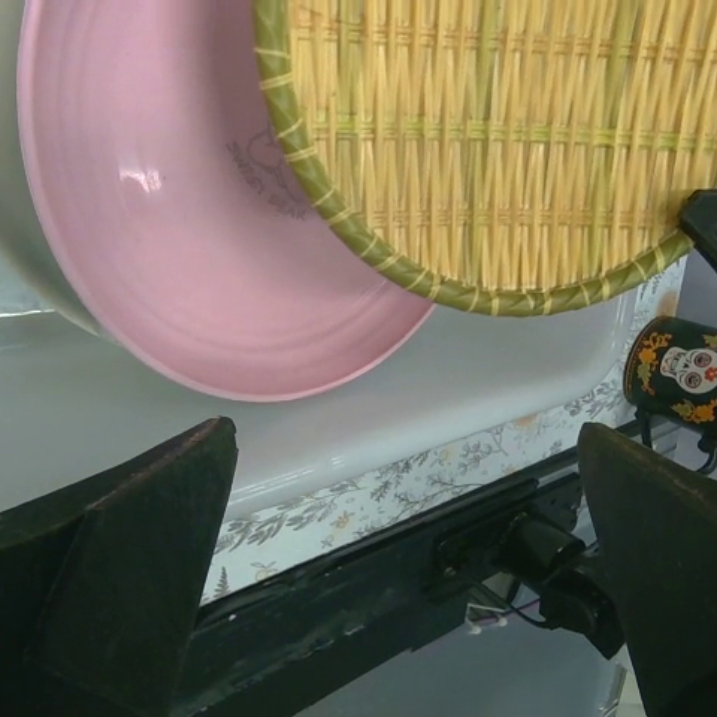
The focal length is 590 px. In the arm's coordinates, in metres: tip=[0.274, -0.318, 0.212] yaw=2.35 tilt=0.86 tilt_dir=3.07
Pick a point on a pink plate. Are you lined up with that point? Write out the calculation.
Pink plate: at (185, 232)
Spot straight below the gripper: (228, 337)
Offset right in the picture ≈ -0.012 m
Offset up in the picture ≈ 0.041 m
Picture right, in the arm's axes = (cos(yaw), sin(yaw)) = (cos(2.35), sin(2.35)) = (-0.703, 0.711)
Picture up, in the arm's axes = (-sin(yaw), cos(yaw)) = (-0.711, -0.703)
Move = offset right × picture right + offset up × picture up = -0.012 × (-0.703, 0.711) + 0.041 × (-0.711, -0.703) = (-0.021, -0.037) m
New position = tip + move = (0.274, -0.318) + (-0.021, -0.037) = (0.253, -0.355) m
Distance to move = √((-0.021)² + (-0.037)²) = 0.043 m
Lined up (within 0.02 m)? 0.043 ≥ 0.02, so no
